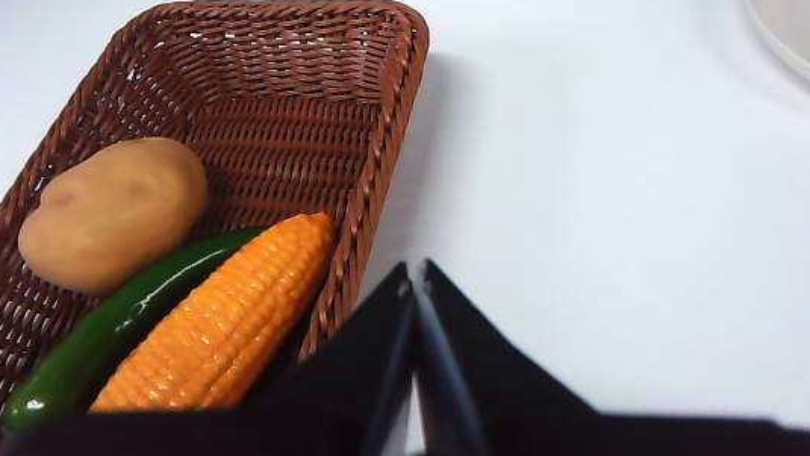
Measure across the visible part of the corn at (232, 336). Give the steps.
True size ~ 4.5 cm
Opposite edges: (191, 294), (264, 368)
Apparent size = sqrt((264 - 191)**2 + (368 - 294)**2) = 104 px
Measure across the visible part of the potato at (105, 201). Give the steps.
True size ~ 5.8 cm
Opposite edges: (80, 163), (147, 263)
Apparent size = sqrt((147 - 80)**2 + (263 - 163)**2) = 120 px
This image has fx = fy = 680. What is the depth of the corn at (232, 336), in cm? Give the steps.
Distance = focal length * true size / apparent size = 680 * 4.5 / 104 = 29.4 cm
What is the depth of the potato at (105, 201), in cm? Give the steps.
Distance = focal length * true size / apparent size = 680 * 5.8 / 120 = 32.9 cm
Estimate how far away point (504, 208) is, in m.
0.364
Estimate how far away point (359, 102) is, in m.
0.417
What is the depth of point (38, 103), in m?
0.495
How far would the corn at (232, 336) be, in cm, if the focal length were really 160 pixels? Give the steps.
Distance = focal length * true size / apparent size = 160 * 4.5 / 104 = 6.9 cm
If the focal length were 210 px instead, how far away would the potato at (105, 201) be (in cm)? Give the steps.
Distance = focal length * true size / apparent size = 210 * 5.8 / 120 = 10.2 cm
